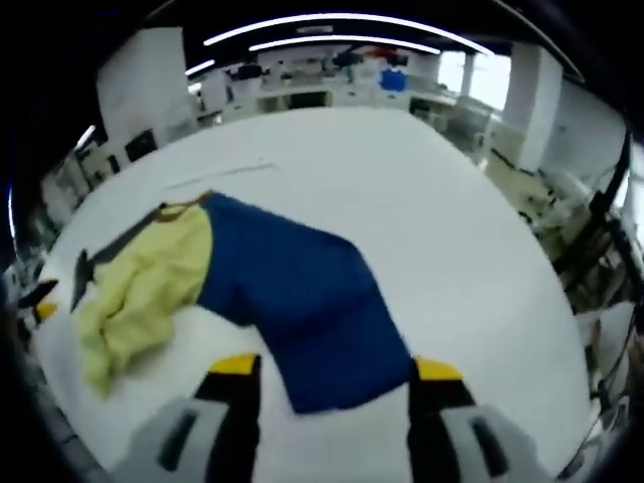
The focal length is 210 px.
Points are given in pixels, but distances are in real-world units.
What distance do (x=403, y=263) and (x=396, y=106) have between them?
2265 mm

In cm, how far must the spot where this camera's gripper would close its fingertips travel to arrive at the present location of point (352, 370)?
2.2

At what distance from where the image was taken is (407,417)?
107mm

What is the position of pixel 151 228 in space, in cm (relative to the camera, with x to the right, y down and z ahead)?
(-30.3, -5.3, 26.2)

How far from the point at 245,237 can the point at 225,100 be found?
2351mm

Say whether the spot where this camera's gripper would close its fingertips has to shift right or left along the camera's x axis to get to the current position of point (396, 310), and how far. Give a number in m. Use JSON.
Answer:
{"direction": "right", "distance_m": 0.047}

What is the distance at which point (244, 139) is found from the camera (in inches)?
20.00

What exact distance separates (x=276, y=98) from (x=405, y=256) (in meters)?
2.818

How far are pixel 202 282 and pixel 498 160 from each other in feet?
13.534

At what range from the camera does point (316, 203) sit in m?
0.277

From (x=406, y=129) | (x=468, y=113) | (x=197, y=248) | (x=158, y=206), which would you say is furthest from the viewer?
(x=468, y=113)

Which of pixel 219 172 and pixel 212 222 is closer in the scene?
pixel 212 222

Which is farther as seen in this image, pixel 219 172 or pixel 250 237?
pixel 219 172

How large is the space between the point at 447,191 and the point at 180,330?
0.401 metres

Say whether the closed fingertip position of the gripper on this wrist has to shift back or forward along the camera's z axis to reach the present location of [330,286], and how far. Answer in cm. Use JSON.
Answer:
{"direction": "forward", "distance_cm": 4.9}

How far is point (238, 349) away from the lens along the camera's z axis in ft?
0.484

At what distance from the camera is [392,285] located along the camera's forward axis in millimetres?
190

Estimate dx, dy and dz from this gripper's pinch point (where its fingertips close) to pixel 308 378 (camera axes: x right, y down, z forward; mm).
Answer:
(-26, 27, 3)

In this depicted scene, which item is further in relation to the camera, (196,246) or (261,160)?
(261,160)

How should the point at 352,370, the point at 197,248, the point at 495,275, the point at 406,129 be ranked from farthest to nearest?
the point at 406,129 > the point at 197,248 > the point at 495,275 > the point at 352,370

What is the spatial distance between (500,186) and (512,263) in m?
2.719

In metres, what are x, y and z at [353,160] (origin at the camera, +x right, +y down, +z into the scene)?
(0.044, -0.184, 0.359)

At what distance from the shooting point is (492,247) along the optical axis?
0.699 ft

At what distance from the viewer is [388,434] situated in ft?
0.332

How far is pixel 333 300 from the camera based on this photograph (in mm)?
167

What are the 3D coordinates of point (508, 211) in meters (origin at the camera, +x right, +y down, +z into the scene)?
(0.309, -0.084, 0.262)

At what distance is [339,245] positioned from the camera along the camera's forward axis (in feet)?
0.675
